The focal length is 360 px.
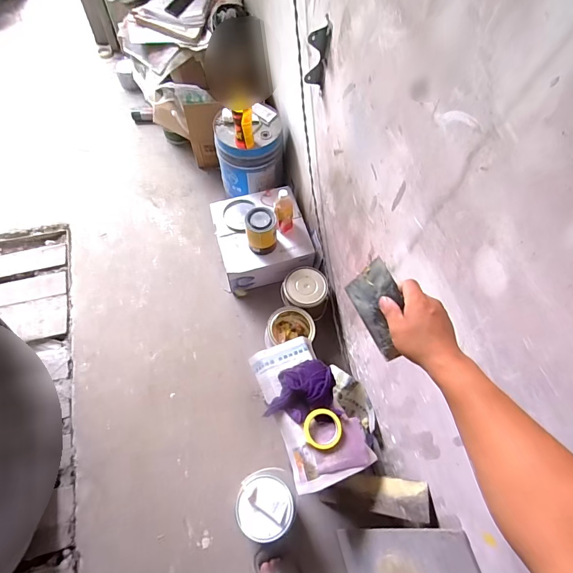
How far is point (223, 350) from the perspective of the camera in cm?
129.9

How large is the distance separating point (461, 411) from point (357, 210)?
0.632 m

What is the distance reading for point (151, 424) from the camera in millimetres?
1154

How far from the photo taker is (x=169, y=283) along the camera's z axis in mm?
1401

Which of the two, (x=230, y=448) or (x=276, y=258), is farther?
(x=276, y=258)

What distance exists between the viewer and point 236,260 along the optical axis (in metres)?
1.284

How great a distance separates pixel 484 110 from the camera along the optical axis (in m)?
0.462

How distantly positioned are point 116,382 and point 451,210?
1.144 meters

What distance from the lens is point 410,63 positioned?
1.954ft

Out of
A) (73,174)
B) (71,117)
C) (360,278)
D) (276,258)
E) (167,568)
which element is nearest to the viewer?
(360,278)

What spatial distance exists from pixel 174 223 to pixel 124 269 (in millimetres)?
281

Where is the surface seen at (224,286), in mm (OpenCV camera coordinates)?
(-242, 1, 1394)

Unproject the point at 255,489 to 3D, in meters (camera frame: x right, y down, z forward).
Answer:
(-0.082, 0.539, 0.945)

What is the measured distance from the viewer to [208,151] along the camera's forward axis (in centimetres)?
160.4

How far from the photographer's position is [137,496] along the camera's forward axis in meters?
1.050

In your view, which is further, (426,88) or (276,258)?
(276,258)

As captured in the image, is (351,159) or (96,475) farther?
(96,475)

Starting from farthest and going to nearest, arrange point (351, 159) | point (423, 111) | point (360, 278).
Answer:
1. point (351, 159)
2. point (423, 111)
3. point (360, 278)

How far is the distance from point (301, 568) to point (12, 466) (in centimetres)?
83.5

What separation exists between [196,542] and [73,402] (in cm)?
59.3

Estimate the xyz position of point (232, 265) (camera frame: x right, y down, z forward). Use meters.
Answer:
(-0.192, -0.074, 1.269)

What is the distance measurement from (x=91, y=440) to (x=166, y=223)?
86.6 centimetres

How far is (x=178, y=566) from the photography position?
991 mm
